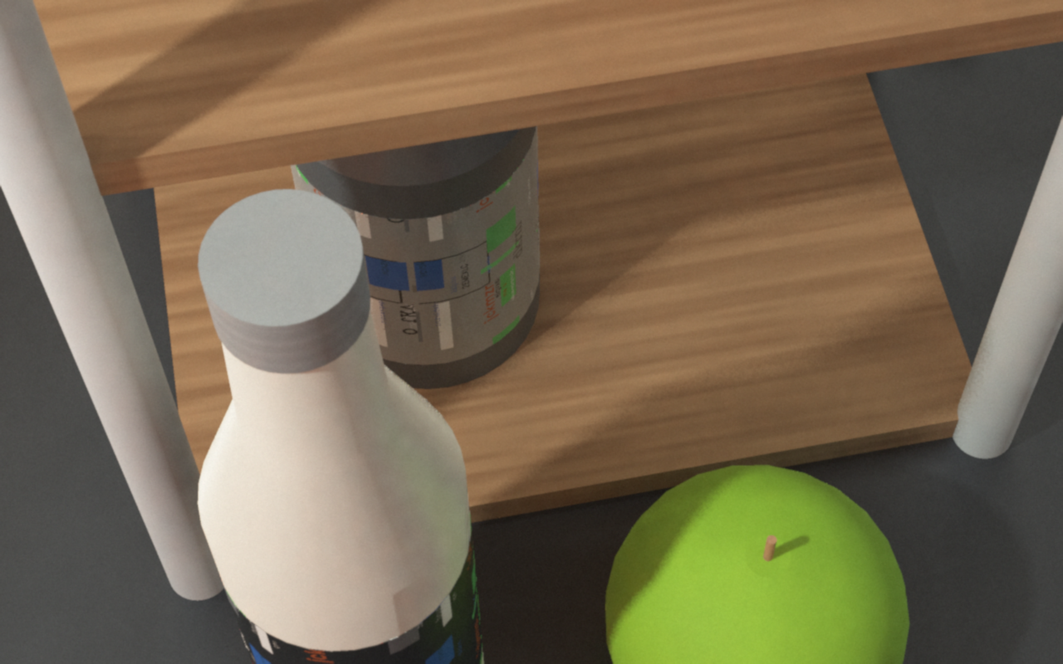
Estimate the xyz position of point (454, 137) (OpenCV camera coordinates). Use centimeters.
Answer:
(-1.7, -4.2, 41.6)

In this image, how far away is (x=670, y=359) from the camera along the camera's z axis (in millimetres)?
594

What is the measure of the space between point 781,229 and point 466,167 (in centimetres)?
15.4

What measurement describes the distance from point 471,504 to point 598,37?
0.193m

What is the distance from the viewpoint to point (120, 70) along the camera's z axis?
16.29 inches

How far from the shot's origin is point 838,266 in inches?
24.06

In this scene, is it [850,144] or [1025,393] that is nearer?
[1025,393]

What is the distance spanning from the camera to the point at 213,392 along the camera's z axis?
0.590 meters

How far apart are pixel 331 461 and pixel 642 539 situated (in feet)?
0.463

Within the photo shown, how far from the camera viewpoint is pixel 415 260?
1.733ft

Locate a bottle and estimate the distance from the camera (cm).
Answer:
(327, 456), 38.6 cm

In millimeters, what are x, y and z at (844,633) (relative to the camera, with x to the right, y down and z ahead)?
(79, 76, 486)

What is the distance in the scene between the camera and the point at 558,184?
24.76 inches

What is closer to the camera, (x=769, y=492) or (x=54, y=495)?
(x=769, y=492)

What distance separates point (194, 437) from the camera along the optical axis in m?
0.582

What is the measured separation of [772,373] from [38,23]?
11.52 inches

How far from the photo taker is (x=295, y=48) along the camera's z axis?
416 mm

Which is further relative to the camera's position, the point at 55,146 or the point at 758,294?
the point at 758,294
